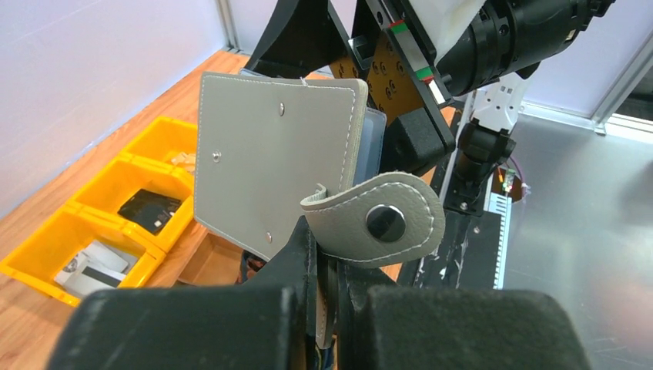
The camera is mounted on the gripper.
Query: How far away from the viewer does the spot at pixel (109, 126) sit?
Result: Around 0.752m.
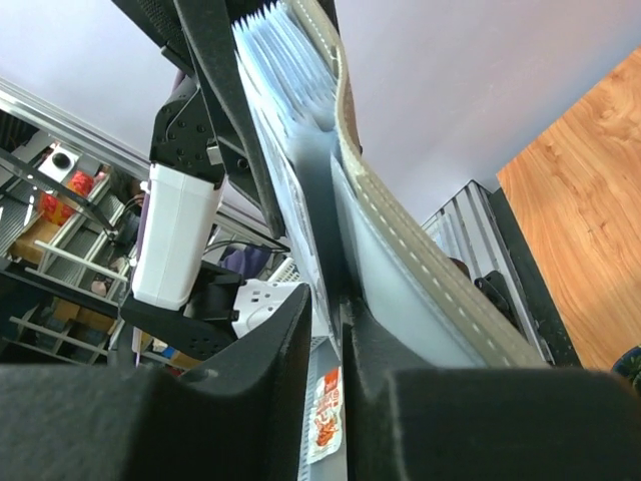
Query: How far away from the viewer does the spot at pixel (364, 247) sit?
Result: Around 0.112m.
